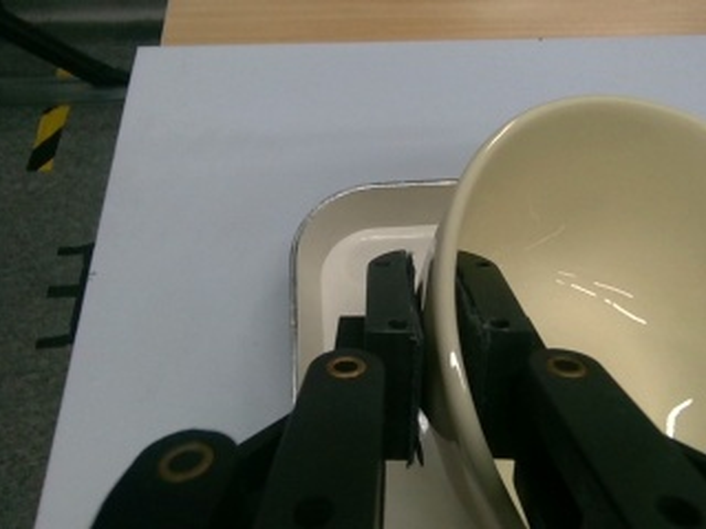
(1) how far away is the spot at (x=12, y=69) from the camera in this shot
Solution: That's 113.8 cm.
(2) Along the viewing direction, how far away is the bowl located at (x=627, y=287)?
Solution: Depth: 14.1 cm.
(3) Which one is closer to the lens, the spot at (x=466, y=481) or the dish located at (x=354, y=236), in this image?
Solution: That's the spot at (x=466, y=481).
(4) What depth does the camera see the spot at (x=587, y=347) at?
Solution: It's about 14.1 cm away.
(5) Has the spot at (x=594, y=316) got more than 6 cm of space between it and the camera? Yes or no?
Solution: yes
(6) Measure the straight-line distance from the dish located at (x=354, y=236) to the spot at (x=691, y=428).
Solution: approx 12.1 cm
